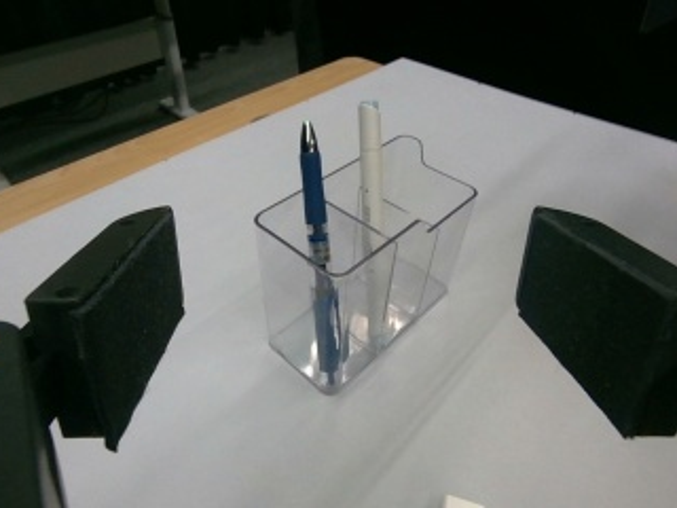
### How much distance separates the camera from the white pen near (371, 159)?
The white pen near (371, 159) is at a depth of 26.9 cm.

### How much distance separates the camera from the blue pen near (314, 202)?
The blue pen near (314, 202) is at a depth of 24.6 cm.

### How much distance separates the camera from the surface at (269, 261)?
The surface at (269, 261) is at a depth of 23.9 cm.

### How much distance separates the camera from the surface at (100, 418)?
The surface at (100, 418) is at a depth of 7.2 cm.

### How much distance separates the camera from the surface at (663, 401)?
The surface at (663, 401) is at a depth of 7.7 cm.

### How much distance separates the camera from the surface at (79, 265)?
The surface at (79, 265) is at a depth of 7.6 cm.

